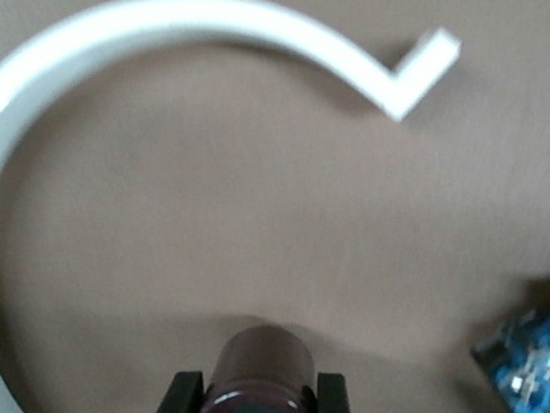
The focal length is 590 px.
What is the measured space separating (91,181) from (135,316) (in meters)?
0.043

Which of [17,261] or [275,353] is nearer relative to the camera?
[275,353]

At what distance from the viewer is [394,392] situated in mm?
184

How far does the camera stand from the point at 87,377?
18.5cm

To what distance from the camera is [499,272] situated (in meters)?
0.180

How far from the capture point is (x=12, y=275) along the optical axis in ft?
0.597

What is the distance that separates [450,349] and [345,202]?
0.188ft

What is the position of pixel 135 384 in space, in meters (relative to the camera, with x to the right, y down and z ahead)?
(-0.043, 0.056, 0.185)

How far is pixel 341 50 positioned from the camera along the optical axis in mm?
151

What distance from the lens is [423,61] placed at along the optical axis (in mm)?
146

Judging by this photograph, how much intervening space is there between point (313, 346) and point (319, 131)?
67 millimetres

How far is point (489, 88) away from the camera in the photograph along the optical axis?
0.174 m

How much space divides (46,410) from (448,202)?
0.141m

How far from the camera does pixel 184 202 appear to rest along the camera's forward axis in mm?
179

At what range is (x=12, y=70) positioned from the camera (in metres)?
0.153

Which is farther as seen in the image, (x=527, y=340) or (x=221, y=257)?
(x=221, y=257)

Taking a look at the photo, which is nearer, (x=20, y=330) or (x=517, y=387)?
(x=517, y=387)

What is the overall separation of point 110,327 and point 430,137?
114mm

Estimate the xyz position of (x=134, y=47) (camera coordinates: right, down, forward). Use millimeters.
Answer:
(-41, -46, 173)

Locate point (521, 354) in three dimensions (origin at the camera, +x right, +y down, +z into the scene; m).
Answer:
(0.067, 0.040, 0.157)

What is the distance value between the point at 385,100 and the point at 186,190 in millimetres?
66
